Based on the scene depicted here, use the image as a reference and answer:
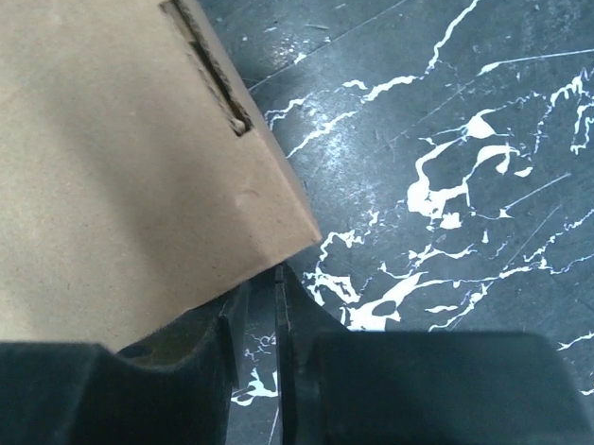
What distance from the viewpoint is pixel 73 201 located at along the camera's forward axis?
0.091m

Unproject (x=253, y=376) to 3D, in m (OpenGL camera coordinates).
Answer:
(-0.018, -0.063, -0.165)

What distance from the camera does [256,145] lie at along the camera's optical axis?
92mm

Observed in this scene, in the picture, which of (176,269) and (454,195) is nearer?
(176,269)

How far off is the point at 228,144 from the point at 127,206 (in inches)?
1.08

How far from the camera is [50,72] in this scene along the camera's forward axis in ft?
0.272

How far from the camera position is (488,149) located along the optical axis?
14.7cm

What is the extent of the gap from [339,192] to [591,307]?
4.56 inches

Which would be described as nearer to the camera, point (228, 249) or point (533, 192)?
point (228, 249)

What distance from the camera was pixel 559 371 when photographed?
1.31 inches

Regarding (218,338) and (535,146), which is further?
(535,146)

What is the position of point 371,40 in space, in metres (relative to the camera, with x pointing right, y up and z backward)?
(0.024, 0.059, -0.133)

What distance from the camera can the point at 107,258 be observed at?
9.6cm

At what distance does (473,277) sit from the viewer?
16.0cm

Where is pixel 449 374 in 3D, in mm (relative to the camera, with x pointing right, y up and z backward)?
(12, -12, -32)

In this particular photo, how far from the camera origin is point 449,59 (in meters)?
0.137

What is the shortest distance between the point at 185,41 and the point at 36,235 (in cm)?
5.6

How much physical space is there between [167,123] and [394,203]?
89 millimetres

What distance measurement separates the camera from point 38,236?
0.093 meters

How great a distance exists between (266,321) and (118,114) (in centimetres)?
9.8
